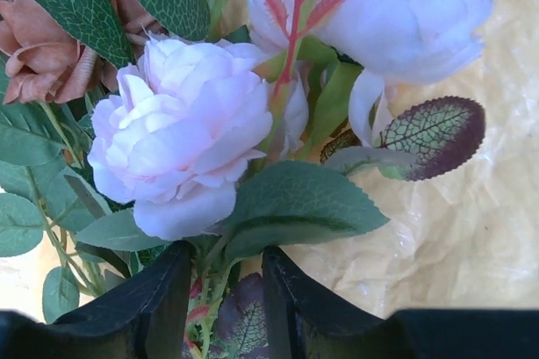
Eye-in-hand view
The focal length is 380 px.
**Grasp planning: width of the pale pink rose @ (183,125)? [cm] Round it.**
The pale pink rose @ (183,125): about 5 cm.

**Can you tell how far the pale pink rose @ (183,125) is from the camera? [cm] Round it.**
About 11 cm.

